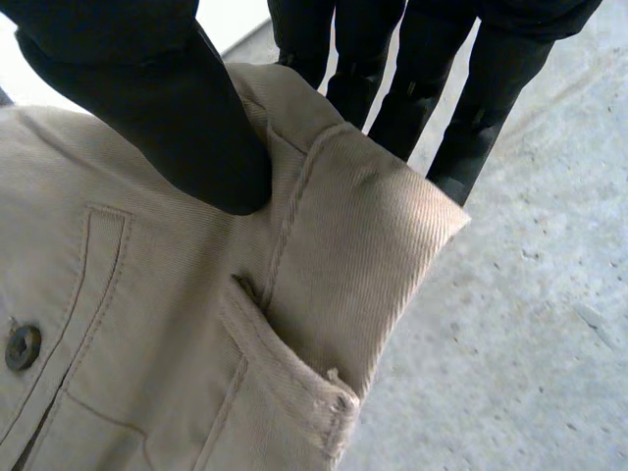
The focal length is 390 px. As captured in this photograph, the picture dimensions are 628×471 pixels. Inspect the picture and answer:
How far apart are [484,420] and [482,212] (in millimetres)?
328

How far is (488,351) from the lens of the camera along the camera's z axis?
0.60m

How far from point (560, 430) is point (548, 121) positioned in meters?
0.50

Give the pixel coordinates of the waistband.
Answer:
[334,226]

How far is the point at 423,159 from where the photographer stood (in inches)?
28.02

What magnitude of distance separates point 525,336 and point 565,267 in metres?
0.13

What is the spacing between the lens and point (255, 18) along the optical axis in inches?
34.68

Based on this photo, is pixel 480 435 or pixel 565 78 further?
pixel 565 78

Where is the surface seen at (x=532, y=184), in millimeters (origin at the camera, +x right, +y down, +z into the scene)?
(374, -80, 648)

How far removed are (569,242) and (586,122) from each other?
21.8cm

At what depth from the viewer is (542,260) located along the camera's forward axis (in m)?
0.61

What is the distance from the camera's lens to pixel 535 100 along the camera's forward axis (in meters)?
0.69

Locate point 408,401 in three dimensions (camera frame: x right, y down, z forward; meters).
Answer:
(0.154, 0.267, 0.606)

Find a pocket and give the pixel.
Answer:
(88, 343)

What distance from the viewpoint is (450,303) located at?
0.63 meters

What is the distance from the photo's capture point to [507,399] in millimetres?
572

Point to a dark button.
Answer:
(21, 345)

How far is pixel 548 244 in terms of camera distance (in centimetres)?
61.6

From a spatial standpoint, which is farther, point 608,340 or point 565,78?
point 565,78
